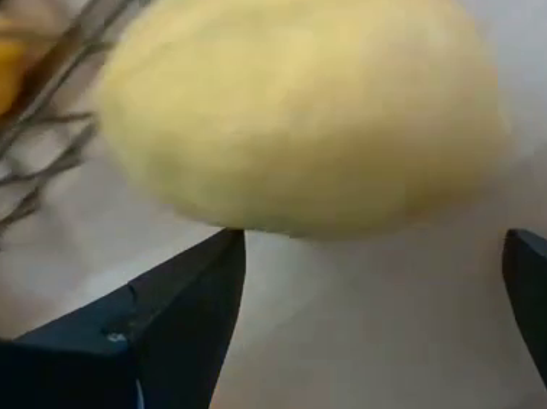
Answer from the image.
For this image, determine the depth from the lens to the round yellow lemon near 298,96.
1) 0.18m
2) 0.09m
2) 0.09m
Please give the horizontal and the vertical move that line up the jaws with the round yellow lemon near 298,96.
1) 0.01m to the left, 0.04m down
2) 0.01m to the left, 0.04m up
2) 0.01m to the left, 0.04m up
